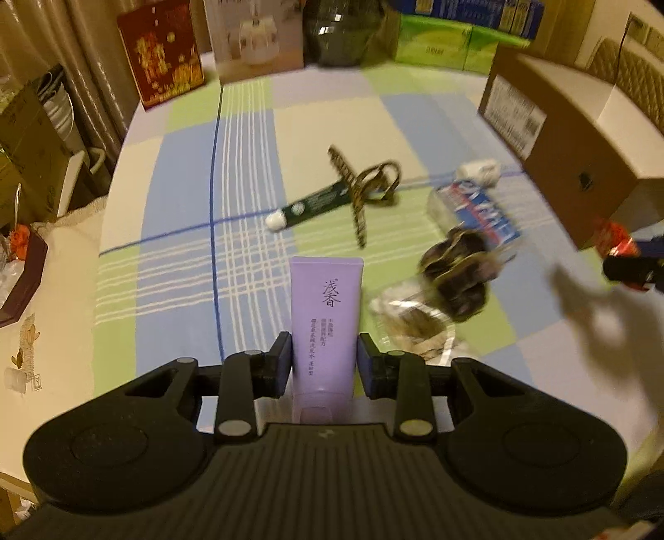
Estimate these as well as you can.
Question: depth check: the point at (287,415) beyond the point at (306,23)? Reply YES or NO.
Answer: NO

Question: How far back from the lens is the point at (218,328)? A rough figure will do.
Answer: ~0.22 m

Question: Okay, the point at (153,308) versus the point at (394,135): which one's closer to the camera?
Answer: the point at (153,308)

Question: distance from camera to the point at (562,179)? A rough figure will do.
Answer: ~0.25 m

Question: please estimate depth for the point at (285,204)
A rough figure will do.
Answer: ~0.28 m

